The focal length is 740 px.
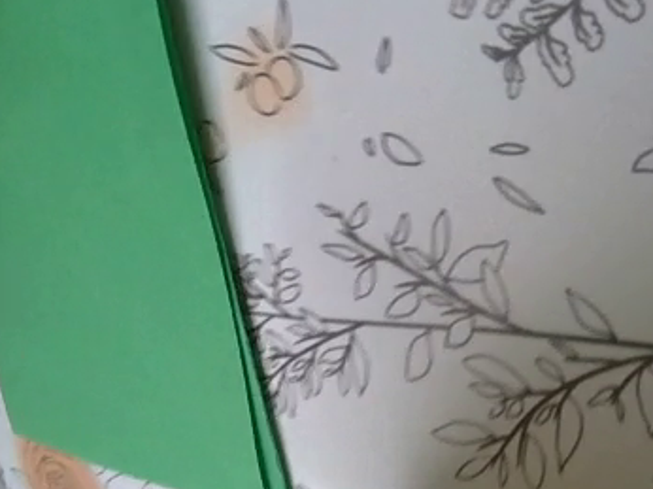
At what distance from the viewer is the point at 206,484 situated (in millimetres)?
123

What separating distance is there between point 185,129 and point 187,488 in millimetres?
65

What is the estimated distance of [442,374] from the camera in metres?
0.08

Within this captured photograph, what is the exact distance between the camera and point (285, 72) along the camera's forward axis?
0.09 meters

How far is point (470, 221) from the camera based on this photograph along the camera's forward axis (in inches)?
2.96

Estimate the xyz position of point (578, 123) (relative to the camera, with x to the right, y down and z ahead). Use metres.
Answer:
(0.022, -0.011, 0.065)

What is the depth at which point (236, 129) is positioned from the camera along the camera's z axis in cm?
9.5

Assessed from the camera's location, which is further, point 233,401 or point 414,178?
point 233,401

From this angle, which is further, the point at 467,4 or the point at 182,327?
the point at 182,327

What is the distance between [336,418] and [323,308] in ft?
0.05

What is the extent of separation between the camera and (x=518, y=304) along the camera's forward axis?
0.243ft

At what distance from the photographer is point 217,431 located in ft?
0.38

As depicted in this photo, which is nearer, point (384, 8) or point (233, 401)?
point (384, 8)

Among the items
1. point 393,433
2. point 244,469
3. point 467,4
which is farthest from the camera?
point 244,469

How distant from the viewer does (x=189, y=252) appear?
107 millimetres

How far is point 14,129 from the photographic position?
5.20 inches

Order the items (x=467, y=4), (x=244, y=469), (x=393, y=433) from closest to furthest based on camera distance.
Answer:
1. (x=467, y=4)
2. (x=393, y=433)
3. (x=244, y=469)

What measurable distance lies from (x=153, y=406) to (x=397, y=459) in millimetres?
52

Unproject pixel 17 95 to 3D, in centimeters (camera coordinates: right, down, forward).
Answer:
(-5.2, -2.5, 12.7)

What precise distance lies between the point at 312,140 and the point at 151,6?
3.0 cm

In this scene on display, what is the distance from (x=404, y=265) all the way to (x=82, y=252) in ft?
0.22

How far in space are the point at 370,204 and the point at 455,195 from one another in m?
0.01

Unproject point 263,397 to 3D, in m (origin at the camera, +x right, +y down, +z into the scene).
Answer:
(-0.009, 0.022, 0.105)
